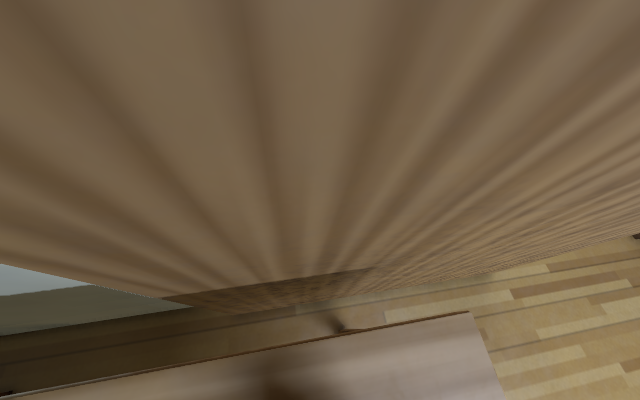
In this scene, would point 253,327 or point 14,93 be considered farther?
point 253,327

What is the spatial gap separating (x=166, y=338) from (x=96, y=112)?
1073mm

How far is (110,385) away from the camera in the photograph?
24.4 cm

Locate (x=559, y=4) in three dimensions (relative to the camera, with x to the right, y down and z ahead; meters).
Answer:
(0.078, -0.064, 0.078)

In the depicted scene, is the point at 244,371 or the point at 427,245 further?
the point at 427,245

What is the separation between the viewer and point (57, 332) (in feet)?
2.79

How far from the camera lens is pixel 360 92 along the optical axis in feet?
0.32

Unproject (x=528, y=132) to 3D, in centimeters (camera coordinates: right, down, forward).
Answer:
(12.3, -4.0, 14.0)

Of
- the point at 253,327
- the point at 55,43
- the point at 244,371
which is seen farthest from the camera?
the point at 253,327

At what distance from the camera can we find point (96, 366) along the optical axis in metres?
0.82

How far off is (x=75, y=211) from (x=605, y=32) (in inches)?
10.42

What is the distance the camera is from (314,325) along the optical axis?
94.6 cm

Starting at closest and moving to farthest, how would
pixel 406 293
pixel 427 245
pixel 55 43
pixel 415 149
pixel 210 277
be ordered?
pixel 55 43 < pixel 415 149 < pixel 210 277 < pixel 427 245 < pixel 406 293

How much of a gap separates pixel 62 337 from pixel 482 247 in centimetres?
134.7

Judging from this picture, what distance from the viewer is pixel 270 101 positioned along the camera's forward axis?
0.09 metres

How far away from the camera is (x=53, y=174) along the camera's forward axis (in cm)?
11.0

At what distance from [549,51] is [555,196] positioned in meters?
0.23

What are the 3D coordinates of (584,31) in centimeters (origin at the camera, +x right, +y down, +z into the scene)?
(9.8, -6.2, 8.8)

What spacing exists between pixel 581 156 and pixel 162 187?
28.8cm

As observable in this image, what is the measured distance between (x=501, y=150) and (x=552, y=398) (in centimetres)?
134.1

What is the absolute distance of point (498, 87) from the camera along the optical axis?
0.11 metres

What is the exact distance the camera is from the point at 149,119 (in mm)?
92

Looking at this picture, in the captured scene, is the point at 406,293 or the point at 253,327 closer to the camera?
the point at 253,327
